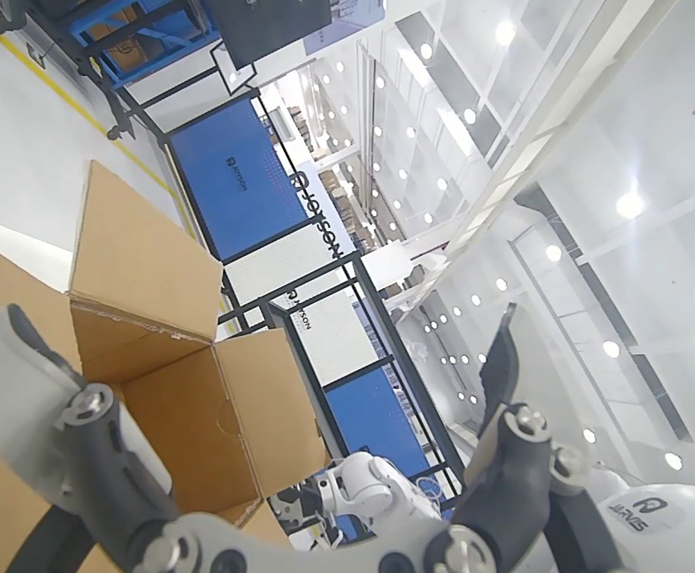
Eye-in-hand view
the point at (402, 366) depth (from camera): 1310 millimetres.
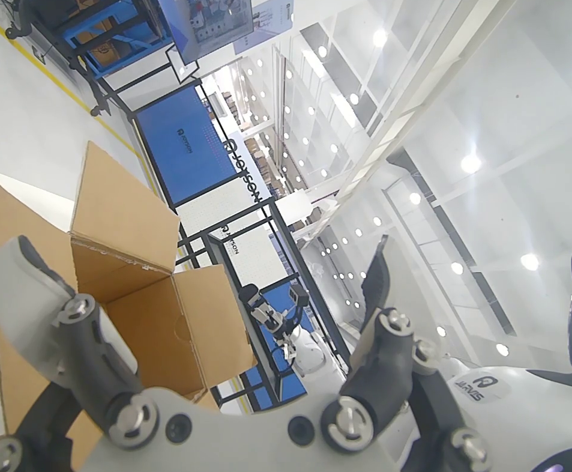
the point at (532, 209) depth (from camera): 4391 millimetres.
